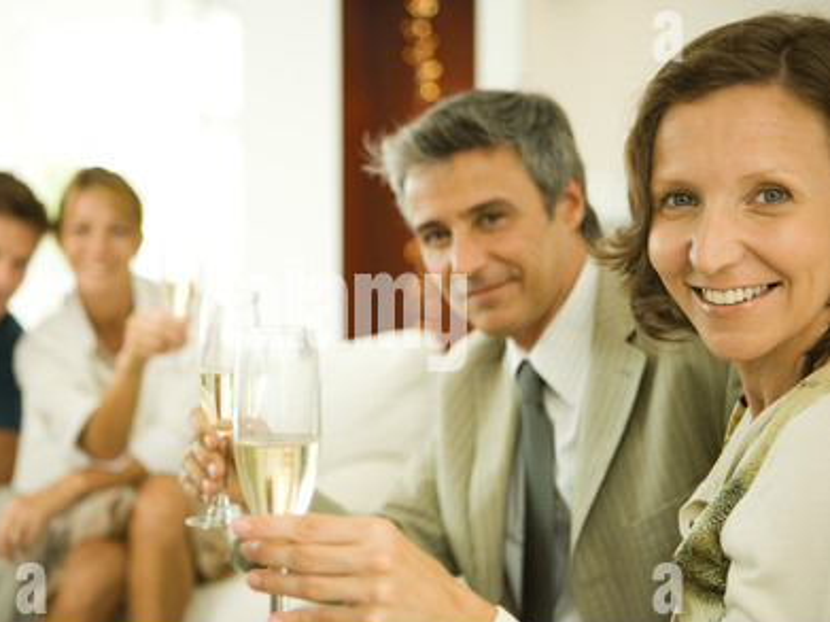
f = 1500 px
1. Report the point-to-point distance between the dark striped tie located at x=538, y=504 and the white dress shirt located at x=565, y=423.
~0.09 m
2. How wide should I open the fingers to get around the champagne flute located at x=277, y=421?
Looks like 0.06 m.
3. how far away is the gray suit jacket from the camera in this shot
Somewhere near 1.32 m.
